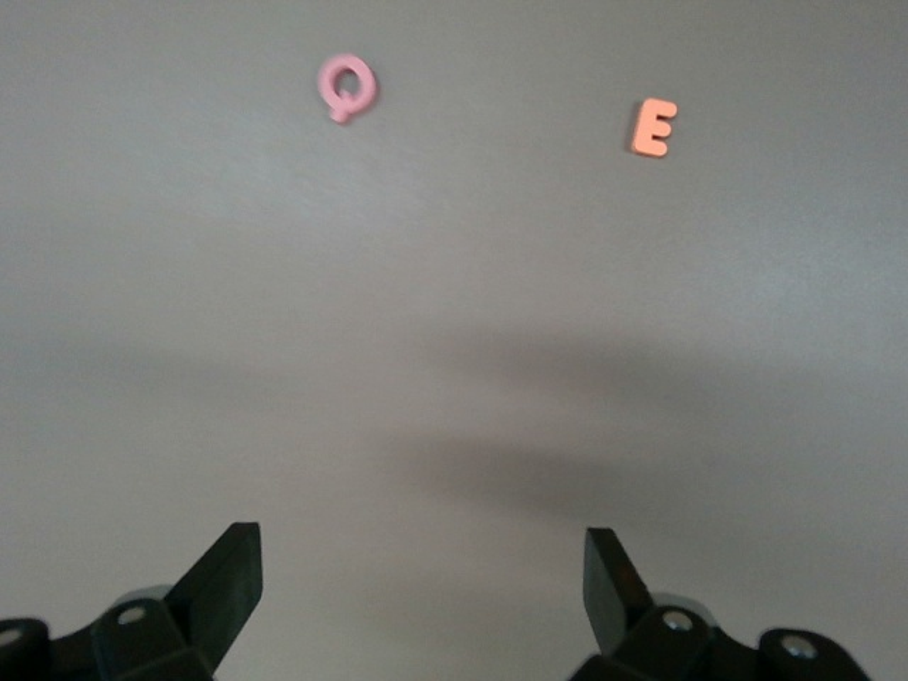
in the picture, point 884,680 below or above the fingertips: below
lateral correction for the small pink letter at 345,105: left
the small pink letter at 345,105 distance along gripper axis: 186 millimetres
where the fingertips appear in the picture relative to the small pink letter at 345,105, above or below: below
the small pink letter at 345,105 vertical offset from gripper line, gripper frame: up by 193 millimetres
